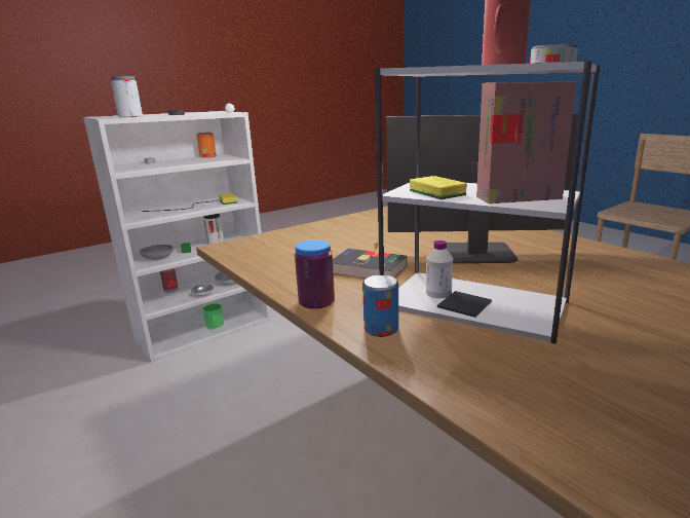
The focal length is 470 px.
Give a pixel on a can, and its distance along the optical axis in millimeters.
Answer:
[381, 305], 925 millimeters

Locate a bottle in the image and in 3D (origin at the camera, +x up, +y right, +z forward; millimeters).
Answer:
[438,271], at (-30, 218, 1060)

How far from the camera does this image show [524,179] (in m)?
0.880

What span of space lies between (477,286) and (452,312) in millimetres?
167

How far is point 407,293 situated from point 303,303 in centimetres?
24.8

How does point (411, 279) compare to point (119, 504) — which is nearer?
point (411, 279)

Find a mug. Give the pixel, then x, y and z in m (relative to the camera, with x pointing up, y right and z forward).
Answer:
[505,32], at (0.410, 0.292, 0.821)

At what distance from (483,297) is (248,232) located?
5.015 feet

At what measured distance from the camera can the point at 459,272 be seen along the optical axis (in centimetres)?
125.6

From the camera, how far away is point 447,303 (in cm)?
104.2

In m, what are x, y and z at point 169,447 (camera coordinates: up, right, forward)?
(-0.627, -0.577, 1.610)

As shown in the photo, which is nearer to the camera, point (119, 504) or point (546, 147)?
point (546, 147)

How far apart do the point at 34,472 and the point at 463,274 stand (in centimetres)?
146.4

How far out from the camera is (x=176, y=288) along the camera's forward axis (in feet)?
7.561

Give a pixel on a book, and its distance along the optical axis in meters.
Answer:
[368, 263], 1.268 meters

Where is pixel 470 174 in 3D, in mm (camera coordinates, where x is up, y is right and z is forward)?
(243, 362, 1308)

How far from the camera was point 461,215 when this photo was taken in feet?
4.435

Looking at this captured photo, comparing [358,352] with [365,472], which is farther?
[365,472]

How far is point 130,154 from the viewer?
212.0 centimetres

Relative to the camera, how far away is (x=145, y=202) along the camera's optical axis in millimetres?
2205

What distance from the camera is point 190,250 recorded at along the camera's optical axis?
2.216 metres
